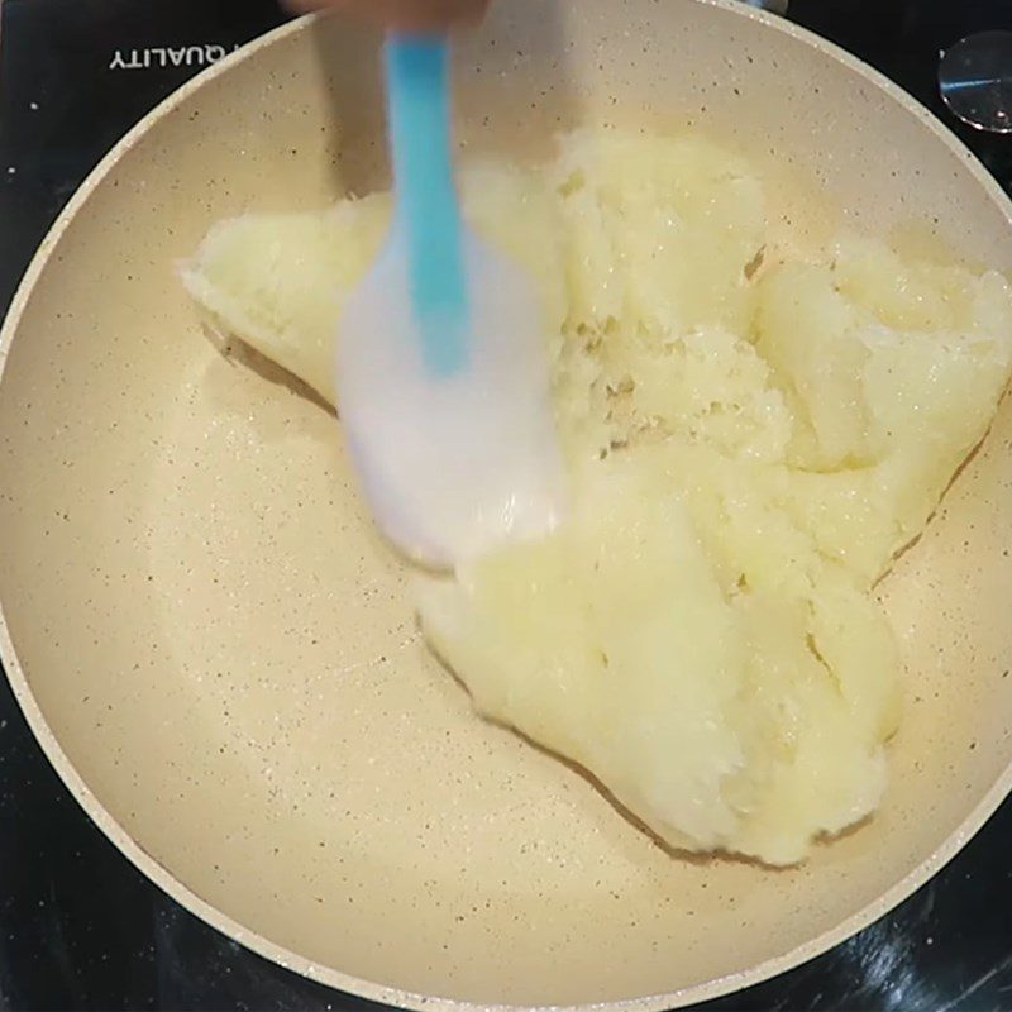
### Would a ruler show the silicone spatula as wider than 0.03 m? Yes or no?
Yes.

